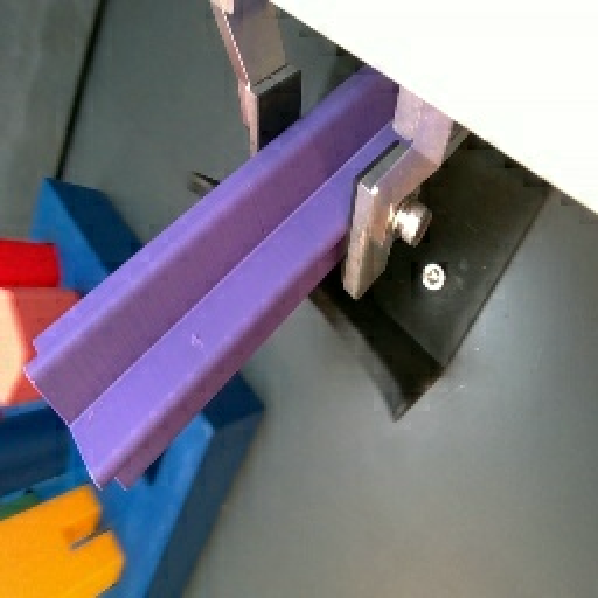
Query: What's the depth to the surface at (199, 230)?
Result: Roughly 123 millimeters.
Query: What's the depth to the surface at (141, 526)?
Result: Roughly 229 millimeters.
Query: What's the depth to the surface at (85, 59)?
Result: Roughly 341 millimeters.
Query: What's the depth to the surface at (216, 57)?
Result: Roughly 261 millimeters.
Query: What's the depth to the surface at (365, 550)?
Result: Roughly 203 millimeters.
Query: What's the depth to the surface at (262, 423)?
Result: Roughly 240 millimeters.
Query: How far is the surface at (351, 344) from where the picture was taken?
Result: It's roughly 143 millimeters from the lens.
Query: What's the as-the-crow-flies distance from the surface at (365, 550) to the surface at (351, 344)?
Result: ~111 millimeters
